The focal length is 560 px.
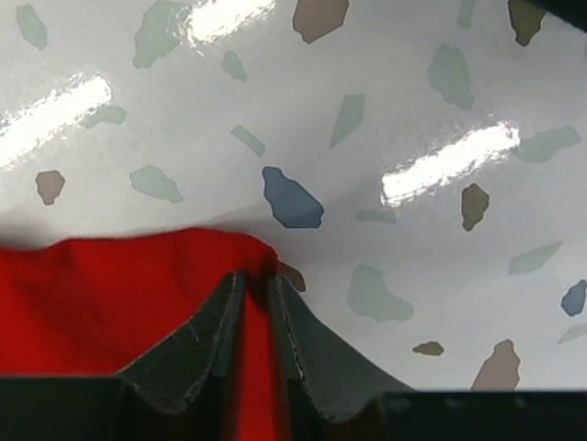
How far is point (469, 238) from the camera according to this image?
0.155 m

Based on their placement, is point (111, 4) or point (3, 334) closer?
point (111, 4)

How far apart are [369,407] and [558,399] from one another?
1.2 centimetres

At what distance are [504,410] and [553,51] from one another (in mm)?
127

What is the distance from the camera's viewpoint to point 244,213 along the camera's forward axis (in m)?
0.156

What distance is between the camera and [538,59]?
0.454 ft

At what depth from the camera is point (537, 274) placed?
158mm

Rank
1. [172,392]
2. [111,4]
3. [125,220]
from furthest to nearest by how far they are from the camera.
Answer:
[125,220], [111,4], [172,392]

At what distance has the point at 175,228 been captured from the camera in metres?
0.158

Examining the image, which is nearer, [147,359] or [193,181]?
[147,359]

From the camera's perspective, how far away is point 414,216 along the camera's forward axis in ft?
0.504

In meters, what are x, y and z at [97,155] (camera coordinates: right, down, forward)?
(-0.055, -0.018, 0.152)

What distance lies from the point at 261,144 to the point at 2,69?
7.3 centimetres

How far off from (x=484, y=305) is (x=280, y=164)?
0.071 metres

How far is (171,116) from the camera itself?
147 millimetres

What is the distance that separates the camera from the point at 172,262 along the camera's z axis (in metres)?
0.156

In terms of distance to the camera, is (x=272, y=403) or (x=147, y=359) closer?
(x=147, y=359)

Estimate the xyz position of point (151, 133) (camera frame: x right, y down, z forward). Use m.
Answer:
(-0.039, -0.024, 0.149)

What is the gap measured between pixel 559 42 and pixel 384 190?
5.5 centimetres

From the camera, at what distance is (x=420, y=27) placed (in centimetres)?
13.7

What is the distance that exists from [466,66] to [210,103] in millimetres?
66

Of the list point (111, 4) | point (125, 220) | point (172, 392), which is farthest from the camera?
point (125, 220)

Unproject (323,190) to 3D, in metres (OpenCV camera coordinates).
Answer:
(0.008, -0.008, 0.152)
